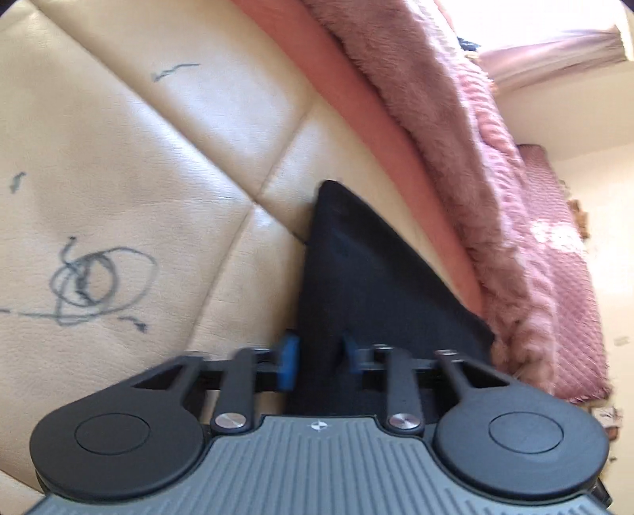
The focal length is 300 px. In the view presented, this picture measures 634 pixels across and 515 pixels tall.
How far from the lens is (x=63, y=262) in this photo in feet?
0.26

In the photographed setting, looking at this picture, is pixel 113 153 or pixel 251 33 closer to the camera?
pixel 113 153

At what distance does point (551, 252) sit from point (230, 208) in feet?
5.92

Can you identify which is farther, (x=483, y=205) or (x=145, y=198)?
(x=483, y=205)

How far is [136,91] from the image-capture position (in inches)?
4.34

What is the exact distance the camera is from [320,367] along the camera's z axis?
146mm

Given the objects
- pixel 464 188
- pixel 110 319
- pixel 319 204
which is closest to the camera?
pixel 110 319

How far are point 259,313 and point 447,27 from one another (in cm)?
245.5

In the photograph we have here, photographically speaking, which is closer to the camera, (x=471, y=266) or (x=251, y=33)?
(x=251, y=33)

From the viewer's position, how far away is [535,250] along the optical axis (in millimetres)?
641

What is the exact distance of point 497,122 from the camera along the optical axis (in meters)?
1.15

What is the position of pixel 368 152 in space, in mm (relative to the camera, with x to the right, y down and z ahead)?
(58, -113, 292)

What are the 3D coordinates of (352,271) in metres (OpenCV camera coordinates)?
(0.025, 0.008, 0.185)

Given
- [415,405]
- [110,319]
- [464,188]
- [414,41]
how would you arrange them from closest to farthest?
[415,405], [110,319], [414,41], [464,188]

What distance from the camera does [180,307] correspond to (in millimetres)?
115

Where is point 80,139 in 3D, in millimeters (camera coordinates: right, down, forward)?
(-99, -51, 88)

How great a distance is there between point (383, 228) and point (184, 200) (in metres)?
0.14

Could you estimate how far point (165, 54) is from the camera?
0.411ft

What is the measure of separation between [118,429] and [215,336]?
0.257 ft

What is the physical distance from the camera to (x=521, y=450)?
0.04 m

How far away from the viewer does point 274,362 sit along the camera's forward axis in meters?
0.10

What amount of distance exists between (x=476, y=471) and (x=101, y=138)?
165 mm

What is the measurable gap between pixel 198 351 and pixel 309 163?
148 mm
